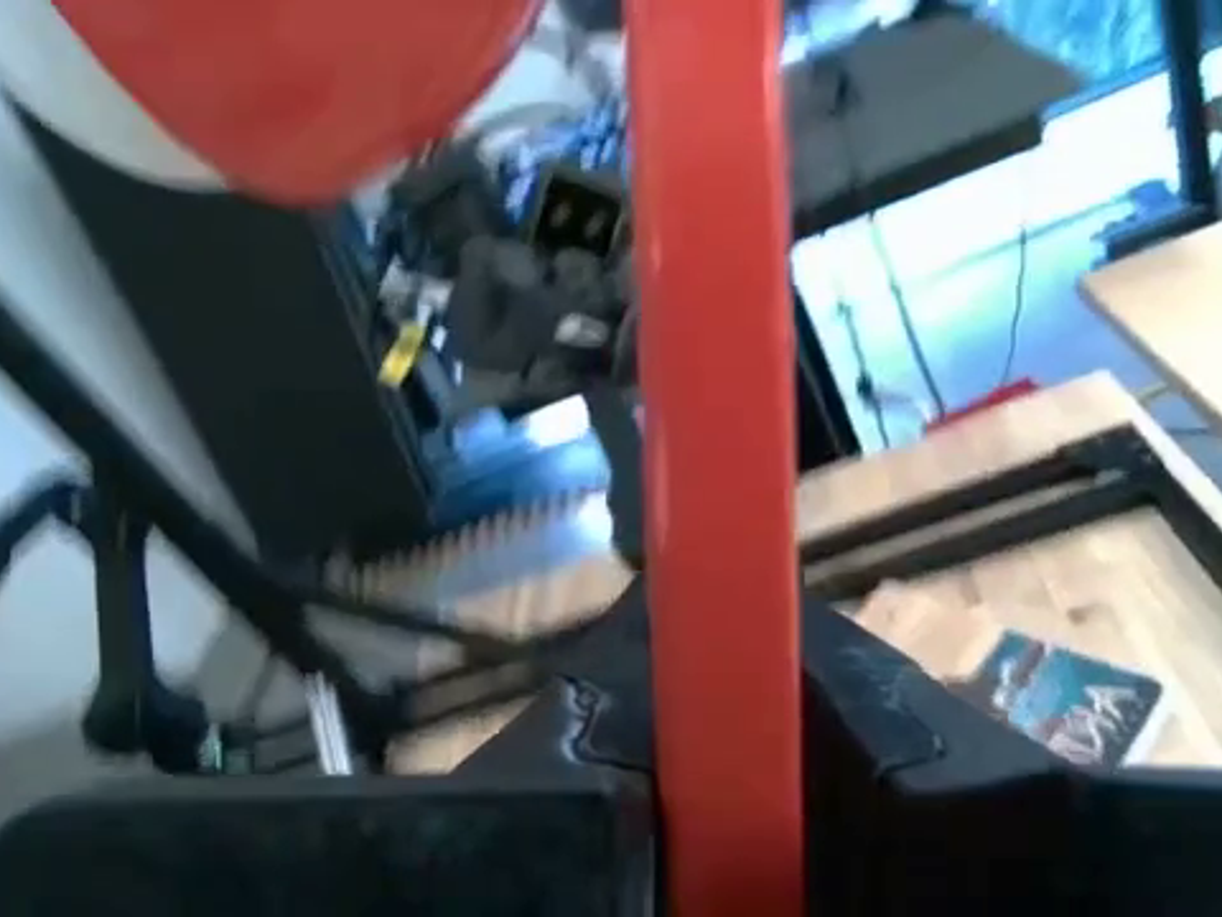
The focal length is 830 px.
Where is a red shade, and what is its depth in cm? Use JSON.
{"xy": [703, 42], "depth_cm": 6.4}
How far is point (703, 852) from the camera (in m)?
0.07
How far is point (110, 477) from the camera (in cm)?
62.5
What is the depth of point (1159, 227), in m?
1.00
